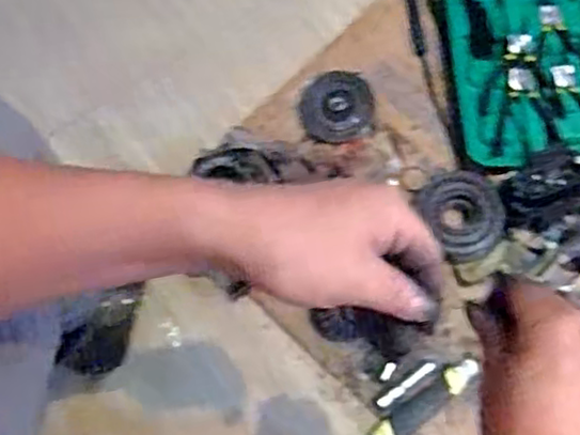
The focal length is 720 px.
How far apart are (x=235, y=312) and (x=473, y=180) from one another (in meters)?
0.336

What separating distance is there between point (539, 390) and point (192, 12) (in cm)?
98.3

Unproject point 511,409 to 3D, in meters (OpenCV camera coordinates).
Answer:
(0.098, 0.085, 0.310)

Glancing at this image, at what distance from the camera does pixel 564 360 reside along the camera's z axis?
0.991 feet

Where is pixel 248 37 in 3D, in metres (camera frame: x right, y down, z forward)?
(-0.061, -0.276, 1.114)

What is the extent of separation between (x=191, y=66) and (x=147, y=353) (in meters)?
0.467

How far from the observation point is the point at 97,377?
2.928 ft

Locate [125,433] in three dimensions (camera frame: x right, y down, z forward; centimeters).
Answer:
(-18.2, 24.6, 88.0)

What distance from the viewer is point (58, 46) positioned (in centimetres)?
121.9

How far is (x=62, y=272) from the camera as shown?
38.1 cm

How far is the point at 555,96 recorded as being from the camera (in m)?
0.924

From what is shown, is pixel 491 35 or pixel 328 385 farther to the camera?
pixel 491 35

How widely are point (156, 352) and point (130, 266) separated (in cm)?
53.8

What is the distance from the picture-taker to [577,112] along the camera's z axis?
0.913 metres

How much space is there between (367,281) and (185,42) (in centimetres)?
87.9

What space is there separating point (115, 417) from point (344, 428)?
0.263 metres

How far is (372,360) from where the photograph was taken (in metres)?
0.855

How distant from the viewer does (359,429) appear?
0.846m

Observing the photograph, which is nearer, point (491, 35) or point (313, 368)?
point (313, 368)

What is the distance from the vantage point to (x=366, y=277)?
1.176 feet
